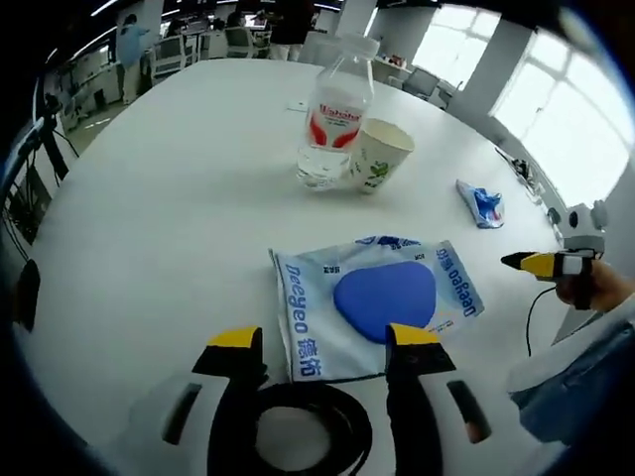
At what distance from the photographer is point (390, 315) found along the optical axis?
0.16 m

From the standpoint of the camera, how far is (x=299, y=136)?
0.992ft

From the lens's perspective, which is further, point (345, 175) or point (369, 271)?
point (345, 175)

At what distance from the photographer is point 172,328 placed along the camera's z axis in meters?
0.12

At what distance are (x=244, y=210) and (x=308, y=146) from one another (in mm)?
91

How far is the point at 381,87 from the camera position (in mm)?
701

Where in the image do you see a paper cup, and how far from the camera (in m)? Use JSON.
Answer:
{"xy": [379, 153], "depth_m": 0.206}

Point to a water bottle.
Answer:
[335,114]

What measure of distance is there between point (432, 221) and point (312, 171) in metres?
0.18

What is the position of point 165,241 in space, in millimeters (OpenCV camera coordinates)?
(-152, 5, 158)

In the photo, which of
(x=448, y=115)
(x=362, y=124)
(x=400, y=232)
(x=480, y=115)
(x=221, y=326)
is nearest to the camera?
(x=221, y=326)

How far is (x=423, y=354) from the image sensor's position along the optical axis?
7.6 centimetres

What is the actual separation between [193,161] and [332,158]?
18.1 centimetres

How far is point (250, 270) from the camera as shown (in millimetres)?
170

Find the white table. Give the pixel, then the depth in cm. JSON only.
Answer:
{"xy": [159, 228], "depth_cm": 16.2}

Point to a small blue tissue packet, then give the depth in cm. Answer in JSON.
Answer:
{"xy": [484, 206], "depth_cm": 33.2}

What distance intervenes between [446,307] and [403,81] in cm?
324.8

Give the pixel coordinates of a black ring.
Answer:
(298, 421)

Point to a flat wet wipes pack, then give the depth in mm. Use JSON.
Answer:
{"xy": [373, 302], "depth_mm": 167}

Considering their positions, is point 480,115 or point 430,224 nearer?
point 430,224

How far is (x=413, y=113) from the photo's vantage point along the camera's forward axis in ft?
1.91

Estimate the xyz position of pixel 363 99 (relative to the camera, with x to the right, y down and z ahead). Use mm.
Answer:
(34, -119, 152)

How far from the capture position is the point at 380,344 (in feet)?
0.50
